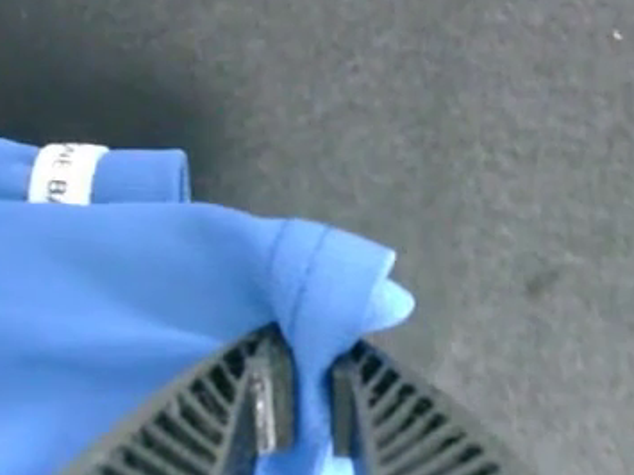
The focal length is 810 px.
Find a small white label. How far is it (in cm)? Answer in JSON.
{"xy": [65, 165], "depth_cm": 15.4}
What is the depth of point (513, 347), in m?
0.185
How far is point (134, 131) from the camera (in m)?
0.178
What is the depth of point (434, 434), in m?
0.103
